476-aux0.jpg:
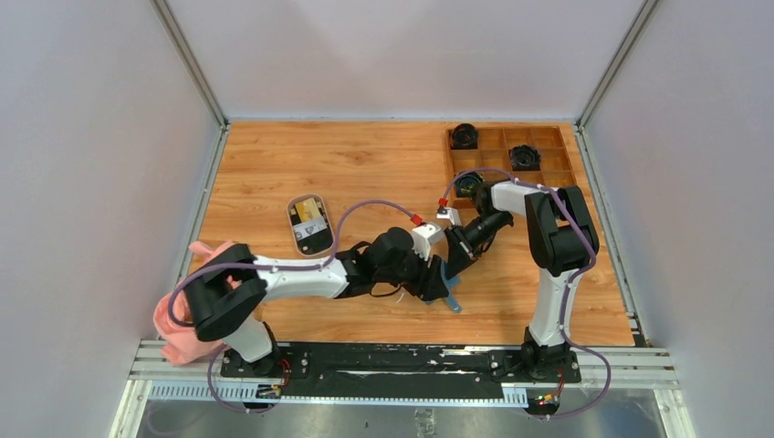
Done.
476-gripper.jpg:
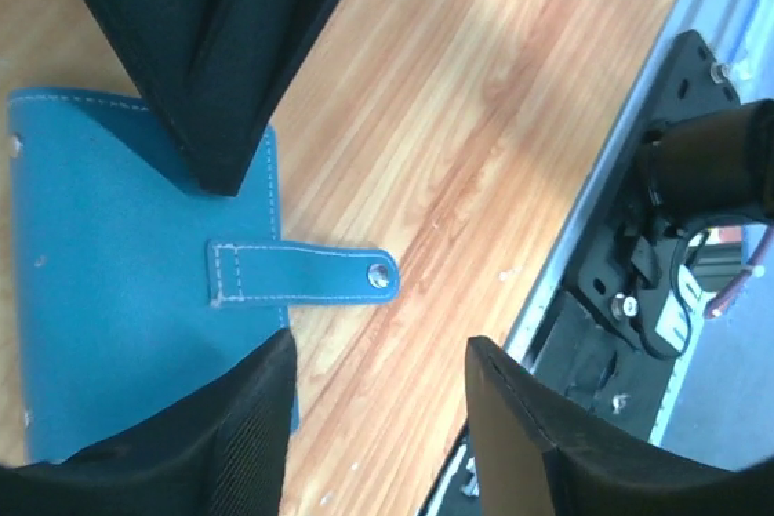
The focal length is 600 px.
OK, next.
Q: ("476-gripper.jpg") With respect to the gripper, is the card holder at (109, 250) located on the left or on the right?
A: left
